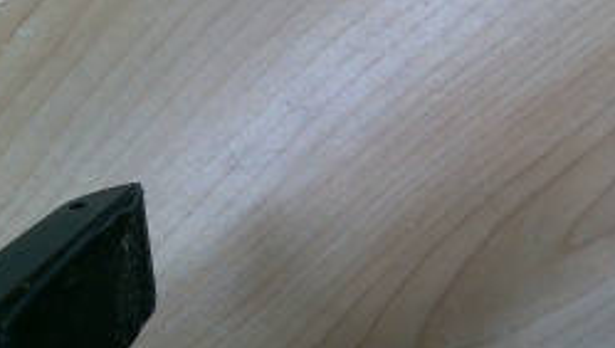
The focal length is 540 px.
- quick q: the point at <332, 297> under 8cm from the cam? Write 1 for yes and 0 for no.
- 0
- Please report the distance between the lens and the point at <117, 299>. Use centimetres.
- Roughly 8.3cm from the viewpoint.
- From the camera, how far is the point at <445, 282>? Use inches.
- Looks like 4.5in.
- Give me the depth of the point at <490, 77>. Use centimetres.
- Roughly 11.5cm.
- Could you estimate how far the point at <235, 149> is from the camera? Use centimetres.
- 12.5cm, roughly.
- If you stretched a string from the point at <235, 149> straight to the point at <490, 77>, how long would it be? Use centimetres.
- My estimate is 5.9cm.
